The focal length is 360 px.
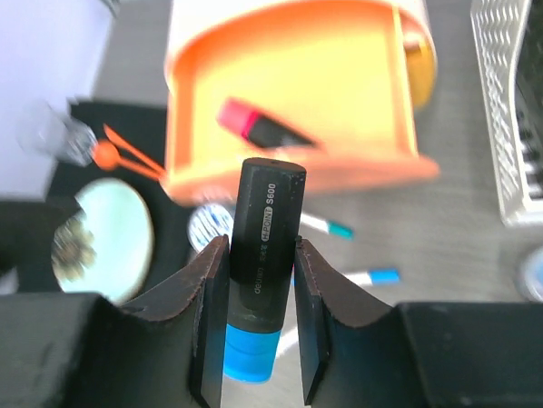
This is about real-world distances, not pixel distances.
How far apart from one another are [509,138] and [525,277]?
127mm

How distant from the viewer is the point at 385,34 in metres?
0.264

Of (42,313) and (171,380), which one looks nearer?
(42,313)

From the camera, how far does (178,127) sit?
0.303 meters

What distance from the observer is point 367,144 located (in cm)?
25.8

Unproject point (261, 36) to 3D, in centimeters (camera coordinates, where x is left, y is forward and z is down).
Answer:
(0.8, 29.8, -14.0)

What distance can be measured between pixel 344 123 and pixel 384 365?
0.790 feet

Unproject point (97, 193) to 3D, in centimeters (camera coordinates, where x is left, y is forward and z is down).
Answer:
(28.0, 56.9, -1.8)

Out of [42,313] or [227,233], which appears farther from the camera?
[227,233]

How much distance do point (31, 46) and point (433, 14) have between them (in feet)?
2.148

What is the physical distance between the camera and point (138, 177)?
56.3cm

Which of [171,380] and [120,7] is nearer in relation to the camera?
[171,380]

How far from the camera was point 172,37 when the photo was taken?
0.912ft

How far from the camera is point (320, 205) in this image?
44.6cm

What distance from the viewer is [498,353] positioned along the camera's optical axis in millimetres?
31

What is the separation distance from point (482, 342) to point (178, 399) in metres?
0.059

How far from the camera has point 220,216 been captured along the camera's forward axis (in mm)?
417

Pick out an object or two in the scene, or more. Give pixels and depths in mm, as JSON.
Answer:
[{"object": "pink highlighter", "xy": [264, 126], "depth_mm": 276}]
